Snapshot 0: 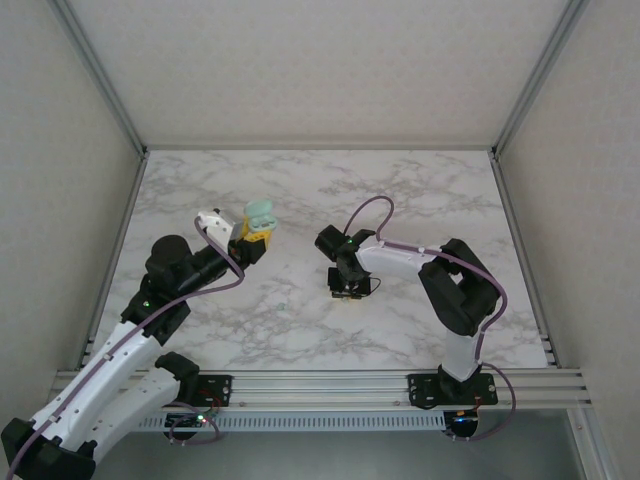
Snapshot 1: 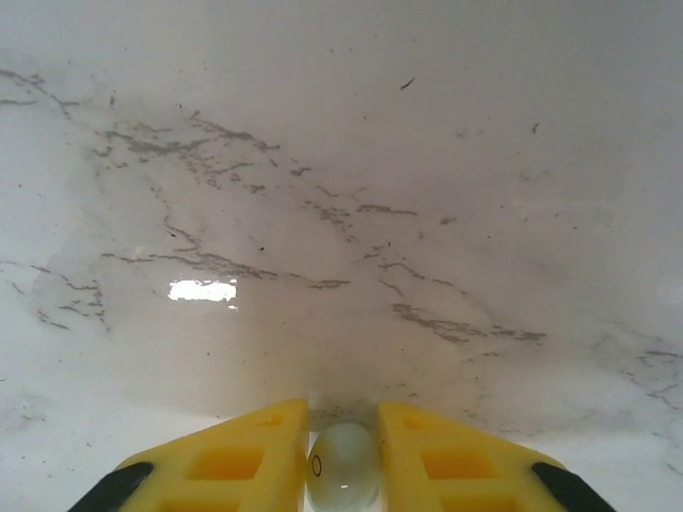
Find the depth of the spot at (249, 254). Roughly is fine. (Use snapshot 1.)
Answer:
8 centimetres
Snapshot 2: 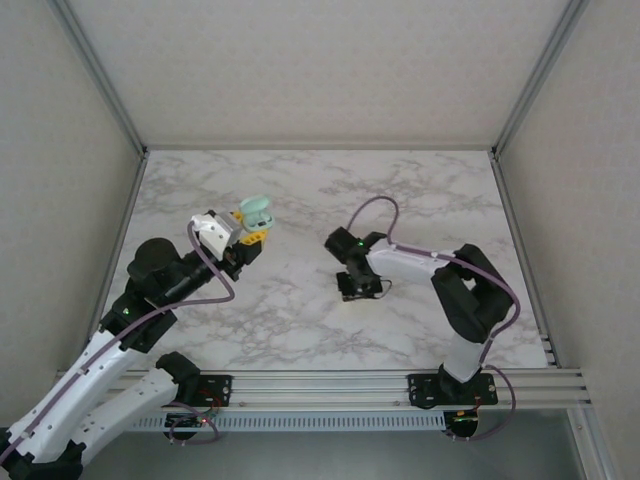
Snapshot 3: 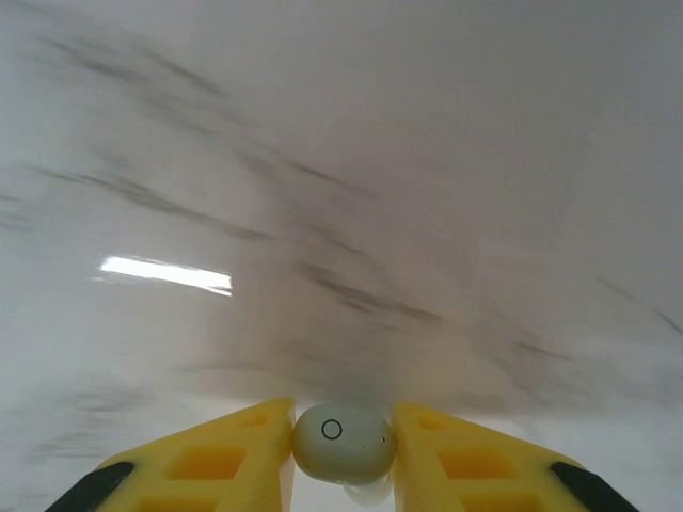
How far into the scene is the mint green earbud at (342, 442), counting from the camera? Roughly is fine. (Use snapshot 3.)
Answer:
8 centimetres
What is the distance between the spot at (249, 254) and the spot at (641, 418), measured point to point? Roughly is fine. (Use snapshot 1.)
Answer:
9 centimetres
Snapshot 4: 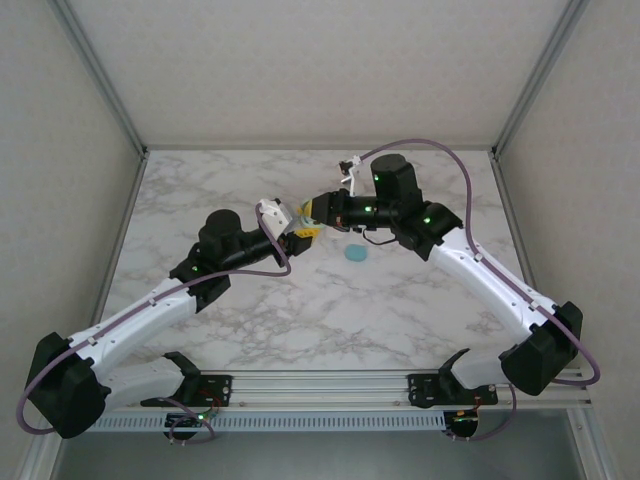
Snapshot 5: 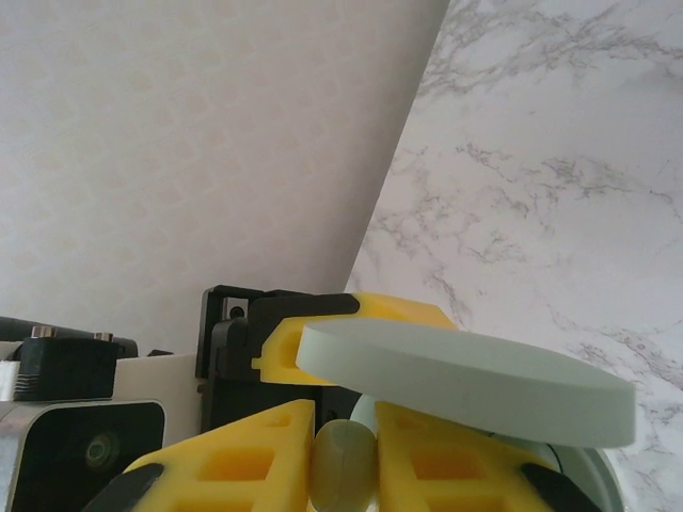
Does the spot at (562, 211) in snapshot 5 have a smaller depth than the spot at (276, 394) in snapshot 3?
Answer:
No
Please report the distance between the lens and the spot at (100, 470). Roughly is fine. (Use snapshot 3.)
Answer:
6 centimetres
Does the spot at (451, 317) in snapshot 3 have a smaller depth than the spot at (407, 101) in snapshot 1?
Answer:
No
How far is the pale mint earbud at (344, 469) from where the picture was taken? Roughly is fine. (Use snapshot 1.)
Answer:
9 centimetres
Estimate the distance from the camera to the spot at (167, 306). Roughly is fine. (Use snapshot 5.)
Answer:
65 centimetres
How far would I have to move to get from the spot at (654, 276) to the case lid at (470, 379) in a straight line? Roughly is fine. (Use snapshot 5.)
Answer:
36 centimetres
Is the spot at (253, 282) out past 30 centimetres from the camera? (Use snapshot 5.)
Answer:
Yes
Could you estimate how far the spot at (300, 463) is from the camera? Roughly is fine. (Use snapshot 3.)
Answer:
8 centimetres
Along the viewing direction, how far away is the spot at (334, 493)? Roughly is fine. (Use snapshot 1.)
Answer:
9 centimetres
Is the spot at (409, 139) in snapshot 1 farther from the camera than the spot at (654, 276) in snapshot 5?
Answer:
No
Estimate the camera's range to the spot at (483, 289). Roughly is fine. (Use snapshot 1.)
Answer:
8 centimetres
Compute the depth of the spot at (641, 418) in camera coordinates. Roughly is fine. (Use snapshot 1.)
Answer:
9 centimetres
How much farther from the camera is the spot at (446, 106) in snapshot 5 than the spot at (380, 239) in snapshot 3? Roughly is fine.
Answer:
51 centimetres
